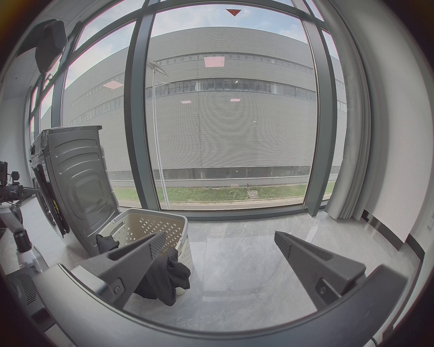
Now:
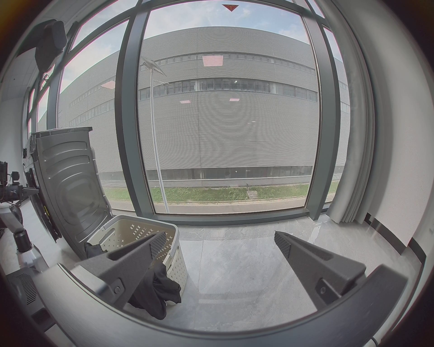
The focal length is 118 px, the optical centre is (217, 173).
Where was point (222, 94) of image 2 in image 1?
[225, 95]
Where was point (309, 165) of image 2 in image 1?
[308, 165]
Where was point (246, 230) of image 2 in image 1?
[248, 225]
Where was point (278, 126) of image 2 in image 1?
[278, 126]
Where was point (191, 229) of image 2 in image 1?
[195, 224]
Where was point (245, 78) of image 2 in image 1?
[246, 78]
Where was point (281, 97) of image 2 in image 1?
[280, 97]
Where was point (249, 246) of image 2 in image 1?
[251, 239]
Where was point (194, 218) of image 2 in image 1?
[198, 213]
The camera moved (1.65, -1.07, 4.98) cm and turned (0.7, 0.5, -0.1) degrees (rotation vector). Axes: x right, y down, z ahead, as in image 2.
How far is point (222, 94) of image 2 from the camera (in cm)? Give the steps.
In image 1: (225, 95)
Lens distortion: too large to triangulate
Depth by eye ≈ 68.4 cm
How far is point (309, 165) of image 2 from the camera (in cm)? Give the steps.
In image 1: (308, 165)
Lens distortion: too large to triangulate
Depth by eye ≈ 84.5 cm
